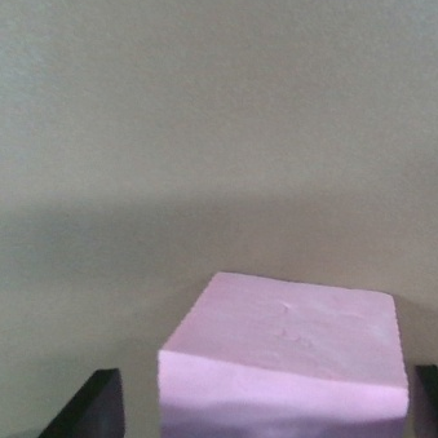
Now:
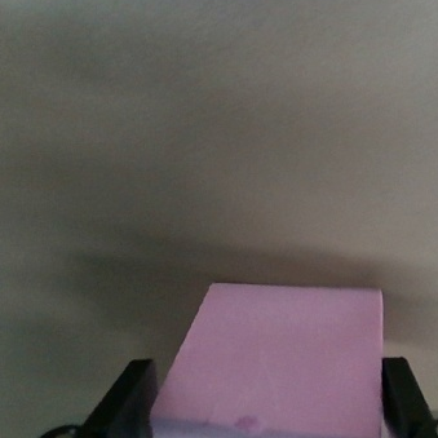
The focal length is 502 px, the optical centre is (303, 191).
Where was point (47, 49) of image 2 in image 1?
out of view
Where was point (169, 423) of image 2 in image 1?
moved
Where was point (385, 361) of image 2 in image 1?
on the gripper
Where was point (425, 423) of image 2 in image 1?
on the gripper
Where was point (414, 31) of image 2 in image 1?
out of view
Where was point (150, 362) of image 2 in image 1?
on the gripper
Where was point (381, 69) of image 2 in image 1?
out of view
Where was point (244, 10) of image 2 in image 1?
out of view
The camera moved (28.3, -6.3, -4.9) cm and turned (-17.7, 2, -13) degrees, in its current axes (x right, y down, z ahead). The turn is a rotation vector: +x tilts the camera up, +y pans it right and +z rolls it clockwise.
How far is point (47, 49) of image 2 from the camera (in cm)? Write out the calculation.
Same point in image 1: out of view, so can't triangulate
Depth by eye ~ 15.0 cm
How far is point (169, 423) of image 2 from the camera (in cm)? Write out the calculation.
Same point in image 1: it moved, so can't triangulate
Depth by eye ~ 12.2 cm
